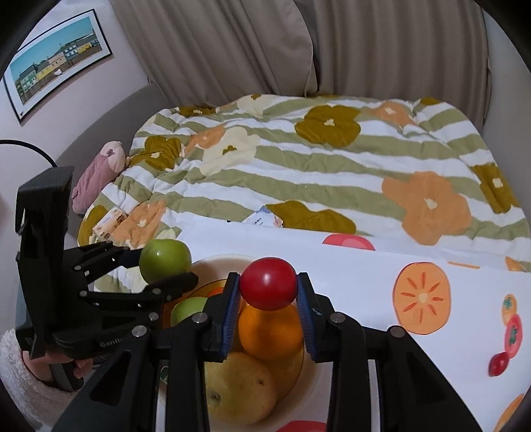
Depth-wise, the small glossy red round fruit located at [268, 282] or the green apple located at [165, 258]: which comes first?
The small glossy red round fruit.
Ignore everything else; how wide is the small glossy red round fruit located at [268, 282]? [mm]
32 mm.
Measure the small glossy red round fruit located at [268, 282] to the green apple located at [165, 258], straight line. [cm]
10.9 cm.
